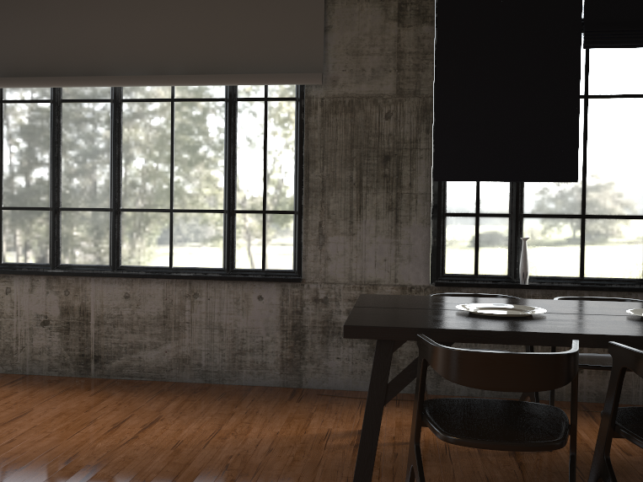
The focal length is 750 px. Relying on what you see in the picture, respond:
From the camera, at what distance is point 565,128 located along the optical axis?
6.50 m

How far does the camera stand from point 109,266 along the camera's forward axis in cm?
705

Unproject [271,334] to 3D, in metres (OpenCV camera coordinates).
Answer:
(-0.46, 0.86, 6.81)

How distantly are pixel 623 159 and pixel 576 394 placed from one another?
3553 millimetres

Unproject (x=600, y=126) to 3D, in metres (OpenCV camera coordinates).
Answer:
(2.40, -0.99, 6.55)

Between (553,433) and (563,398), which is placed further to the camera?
(563,398)

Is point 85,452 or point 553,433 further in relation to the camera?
point 85,452

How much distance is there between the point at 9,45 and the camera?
696 cm

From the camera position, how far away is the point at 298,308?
22.2 ft

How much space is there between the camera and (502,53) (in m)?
6.53

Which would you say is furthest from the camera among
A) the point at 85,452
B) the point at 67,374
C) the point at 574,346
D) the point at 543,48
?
the point at 67,374

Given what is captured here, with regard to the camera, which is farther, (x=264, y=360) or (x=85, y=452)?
(x=264, y=360)

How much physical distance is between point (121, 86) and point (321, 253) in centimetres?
238

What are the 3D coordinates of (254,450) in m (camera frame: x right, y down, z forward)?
(-0.44, 1.39, 4.97)

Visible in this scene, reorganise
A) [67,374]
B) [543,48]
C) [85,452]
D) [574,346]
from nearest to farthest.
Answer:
[574,346] < [85,452] < [543,48] < [67,374]

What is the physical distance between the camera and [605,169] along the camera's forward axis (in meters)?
6.55

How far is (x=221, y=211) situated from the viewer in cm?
692

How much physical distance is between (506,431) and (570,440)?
0.39 metres

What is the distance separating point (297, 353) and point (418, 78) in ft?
8.79

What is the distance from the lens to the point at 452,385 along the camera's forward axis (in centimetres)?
665

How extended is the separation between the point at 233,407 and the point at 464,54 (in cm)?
361

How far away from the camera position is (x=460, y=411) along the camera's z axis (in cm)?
379

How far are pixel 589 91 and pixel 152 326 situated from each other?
443 centimetres
